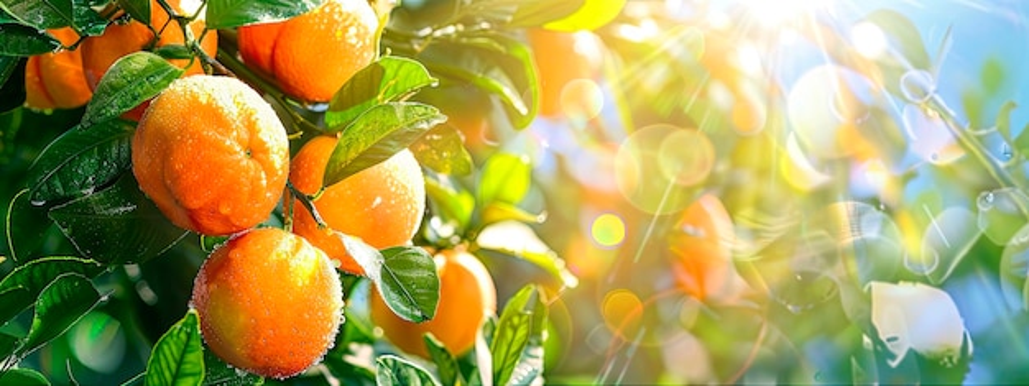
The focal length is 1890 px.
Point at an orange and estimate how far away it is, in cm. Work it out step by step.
Position in the image: (211, 155)
Endpoints: (165, 91), (258, 222)
Span in pixels = √((258 − 165)² + (222 − 91)²) = 161 px
Real span ≈ 7.2 cm
Depth = focal length × real span ÷ span in pixels = 1890 × 7.2 ÷ 161 = 84.5 cm
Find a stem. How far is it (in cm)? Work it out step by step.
Position in the image: (267, 91)
Endpoints: (219, 51), (324, 132)
Span in pixels = √((324 − 219)² + (132 − 51)²) = 133 px
Real span ≈ 6.8 cm
Depth = focal length × real span ÷ span in pixels = 1890 × 6.8 ÷ 133 = 96.6 cm
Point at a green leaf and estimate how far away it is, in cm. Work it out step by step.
Position in the image: (117, 224)
Endpoints: (50, 214), (184, 234)
Span in pixels = √((184 − 50)² + (234 − 214)²) = 135 px
Real span ≈ 6.6 cm
Depth = focal length × real span ÷ span in pixels = 1890 × 6.6 ÷ 135 = 92.4 cm
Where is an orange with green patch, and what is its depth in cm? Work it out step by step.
Position in the image: (268, 303)
Endpoints: (207, 258), (331, 345)
Span in pixels = √((331 − 207)² + (345 − 258)²) = 151 px
Real span ≈ 6.9 cm
Depth = focal length × real span ÷ span in pixels = 1890 × 6.9 ÷ 151 = 86.4 cm
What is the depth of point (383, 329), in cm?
129.6
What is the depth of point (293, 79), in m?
0.96
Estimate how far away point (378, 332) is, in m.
1.32
